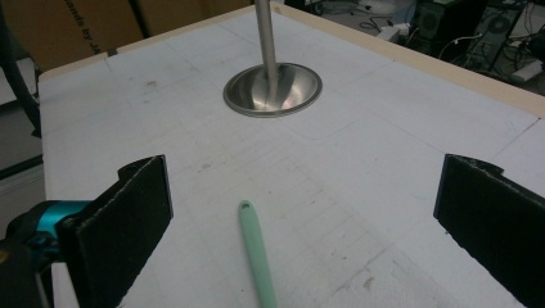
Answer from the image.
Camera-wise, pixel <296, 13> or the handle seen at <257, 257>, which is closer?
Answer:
The handle seen at <257, 257>.
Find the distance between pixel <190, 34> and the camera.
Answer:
61cm.
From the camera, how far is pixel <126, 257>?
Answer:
7cm.
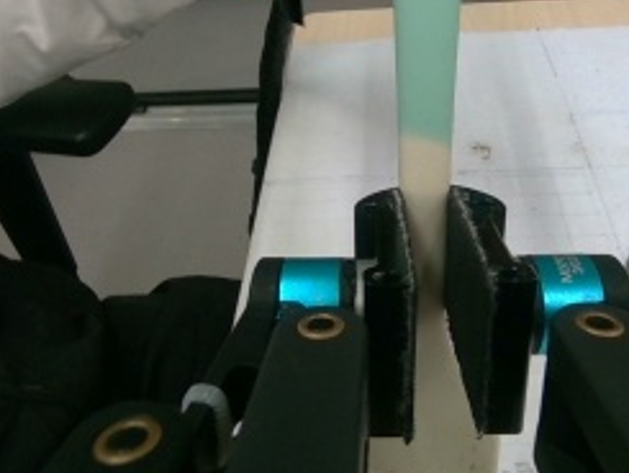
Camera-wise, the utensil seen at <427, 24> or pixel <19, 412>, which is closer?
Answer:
The utensil seen at <427, 24>.
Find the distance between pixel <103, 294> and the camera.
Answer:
118cm.
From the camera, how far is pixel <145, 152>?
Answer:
146cm.
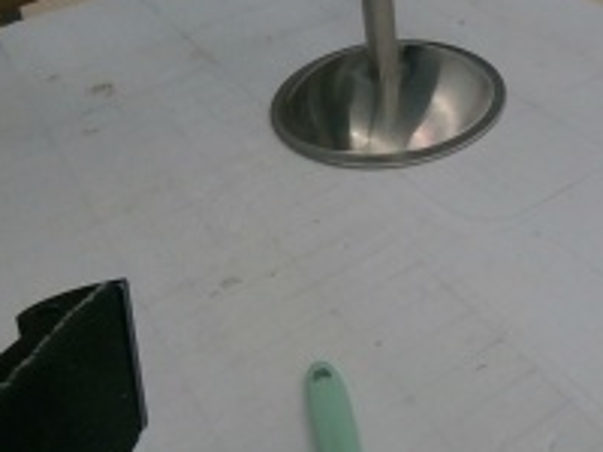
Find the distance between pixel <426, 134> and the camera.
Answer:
38cm.
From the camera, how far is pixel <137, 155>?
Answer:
42cm.
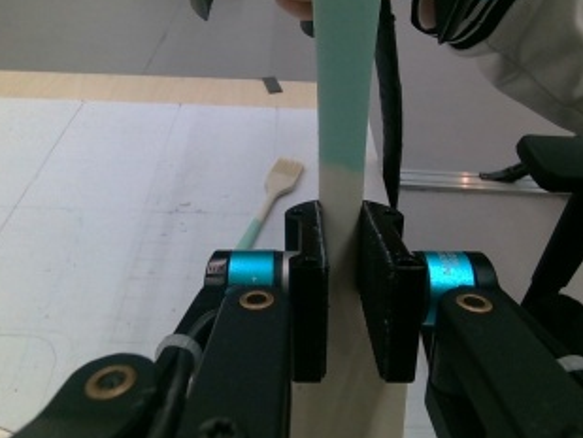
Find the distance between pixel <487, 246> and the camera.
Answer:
120cm.
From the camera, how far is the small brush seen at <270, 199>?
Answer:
42cm.
